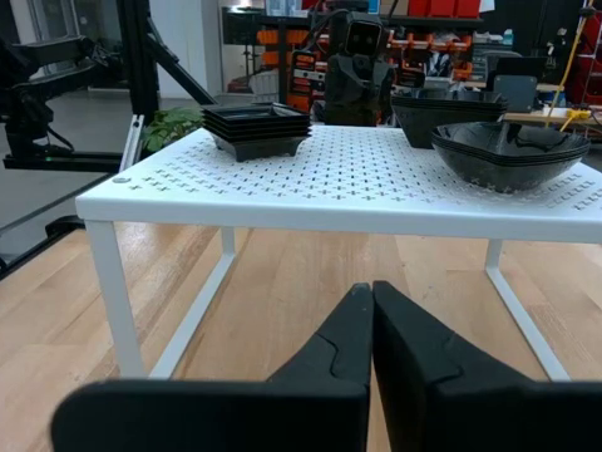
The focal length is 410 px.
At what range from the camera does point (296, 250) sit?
19.48 inches

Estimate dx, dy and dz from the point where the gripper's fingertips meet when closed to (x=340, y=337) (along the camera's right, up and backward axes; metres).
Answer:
(-0.010, -0.001, 0.036)

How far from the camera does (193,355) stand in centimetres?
33.6

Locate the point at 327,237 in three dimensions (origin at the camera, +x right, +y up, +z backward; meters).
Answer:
(0.036, -0.015, -0.522)

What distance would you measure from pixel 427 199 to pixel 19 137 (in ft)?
2.526

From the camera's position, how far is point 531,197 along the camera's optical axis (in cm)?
24.0

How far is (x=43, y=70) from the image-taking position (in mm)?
734

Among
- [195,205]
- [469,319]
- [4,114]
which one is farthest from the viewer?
[4,114]

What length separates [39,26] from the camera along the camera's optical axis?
11.350 ft

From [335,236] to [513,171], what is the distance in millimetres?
305

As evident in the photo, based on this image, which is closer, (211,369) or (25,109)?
(211,369)

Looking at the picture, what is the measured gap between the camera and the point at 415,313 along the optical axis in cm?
8.1

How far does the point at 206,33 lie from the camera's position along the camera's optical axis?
355.7 cm

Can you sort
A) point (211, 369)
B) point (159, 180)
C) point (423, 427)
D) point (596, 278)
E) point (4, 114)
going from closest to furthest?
1. point (423, 427)
2. point (159, 180)
3. point (211, 369)
4. point (596, 278)
5. point (4, 114)

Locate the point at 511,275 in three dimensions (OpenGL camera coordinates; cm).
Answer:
(23.8, -5.6, -44.3)

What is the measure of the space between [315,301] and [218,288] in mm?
101

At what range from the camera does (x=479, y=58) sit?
213.3cm

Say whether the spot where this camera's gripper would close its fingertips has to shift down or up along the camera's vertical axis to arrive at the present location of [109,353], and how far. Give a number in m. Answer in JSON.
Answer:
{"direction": "down", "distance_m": 0.085}

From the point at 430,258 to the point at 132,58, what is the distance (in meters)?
0.595

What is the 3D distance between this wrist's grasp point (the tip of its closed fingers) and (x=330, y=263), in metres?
0.361

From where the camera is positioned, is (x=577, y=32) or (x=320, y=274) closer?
(x=320, y=274)

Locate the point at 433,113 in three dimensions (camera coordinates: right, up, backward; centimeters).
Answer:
(11.6, 9.8, -34.7)

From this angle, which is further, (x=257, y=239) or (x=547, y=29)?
(x=547, y=29)

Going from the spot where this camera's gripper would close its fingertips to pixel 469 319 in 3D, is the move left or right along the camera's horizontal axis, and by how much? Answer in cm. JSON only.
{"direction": "right", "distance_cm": 14.4}

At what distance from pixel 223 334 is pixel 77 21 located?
13.135ft

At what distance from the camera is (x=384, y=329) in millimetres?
80

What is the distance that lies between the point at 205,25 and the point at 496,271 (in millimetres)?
3694
